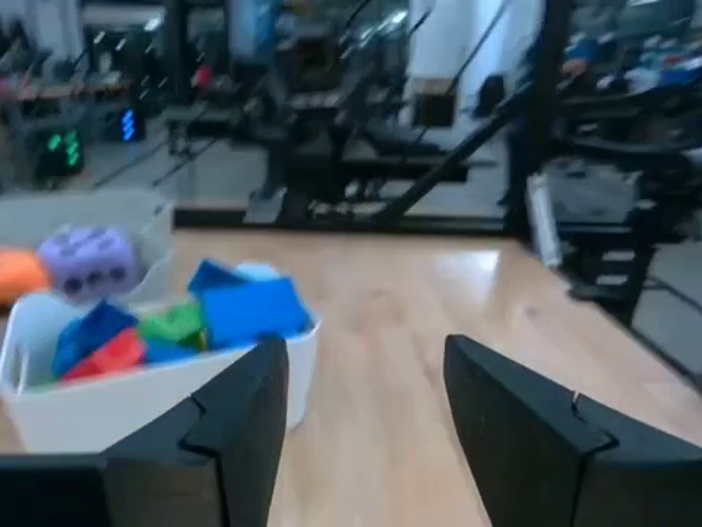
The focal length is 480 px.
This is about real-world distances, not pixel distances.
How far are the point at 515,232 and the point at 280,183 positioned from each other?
0.389 metres

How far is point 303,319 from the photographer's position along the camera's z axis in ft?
1.058

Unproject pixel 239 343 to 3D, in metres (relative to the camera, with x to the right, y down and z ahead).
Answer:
(-0.073, 0.052, 0.305)

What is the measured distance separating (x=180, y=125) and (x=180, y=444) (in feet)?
3.900

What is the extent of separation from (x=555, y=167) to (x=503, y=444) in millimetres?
855

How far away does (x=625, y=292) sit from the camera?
32.86 inches

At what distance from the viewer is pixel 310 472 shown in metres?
0.304

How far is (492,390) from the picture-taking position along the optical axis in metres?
0.084

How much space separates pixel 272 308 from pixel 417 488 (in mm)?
148

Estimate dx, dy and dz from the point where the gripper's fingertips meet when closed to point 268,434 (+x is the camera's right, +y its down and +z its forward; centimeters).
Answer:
(-1.7, 1.0, -2.8)

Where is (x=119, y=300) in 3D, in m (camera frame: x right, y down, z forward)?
(-0.200, 0.032, 0.395)

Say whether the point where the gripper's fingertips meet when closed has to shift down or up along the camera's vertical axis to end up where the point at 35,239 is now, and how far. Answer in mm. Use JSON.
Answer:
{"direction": "up", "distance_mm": 47}

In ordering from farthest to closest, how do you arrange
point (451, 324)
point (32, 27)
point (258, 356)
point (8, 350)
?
1. point (32, 27)
2. point (451, 324)
3. point (8, 350)
4. point (258, 356)

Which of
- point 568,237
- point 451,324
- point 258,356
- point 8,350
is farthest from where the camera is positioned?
point 568,237

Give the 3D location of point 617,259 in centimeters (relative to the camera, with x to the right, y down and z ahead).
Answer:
(44.4, -0.6, 81.7)

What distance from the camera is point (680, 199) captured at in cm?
79.5

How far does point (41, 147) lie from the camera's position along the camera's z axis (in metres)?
3.533

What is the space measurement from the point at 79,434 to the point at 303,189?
552 millimetres

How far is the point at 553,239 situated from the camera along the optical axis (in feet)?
2.340

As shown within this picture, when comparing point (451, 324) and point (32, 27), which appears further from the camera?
point (32, 27)

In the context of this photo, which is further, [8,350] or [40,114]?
[40,114]

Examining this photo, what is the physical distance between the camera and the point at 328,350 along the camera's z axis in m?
0.442

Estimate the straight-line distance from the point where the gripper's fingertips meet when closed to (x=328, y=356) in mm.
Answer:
332

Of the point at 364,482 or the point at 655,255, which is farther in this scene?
the point at 655,255

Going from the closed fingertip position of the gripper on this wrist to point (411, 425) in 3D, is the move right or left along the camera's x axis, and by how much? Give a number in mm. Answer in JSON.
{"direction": "right", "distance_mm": 42}

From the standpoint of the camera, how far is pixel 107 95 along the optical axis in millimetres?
3711

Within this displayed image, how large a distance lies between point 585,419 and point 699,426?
0.398 meters
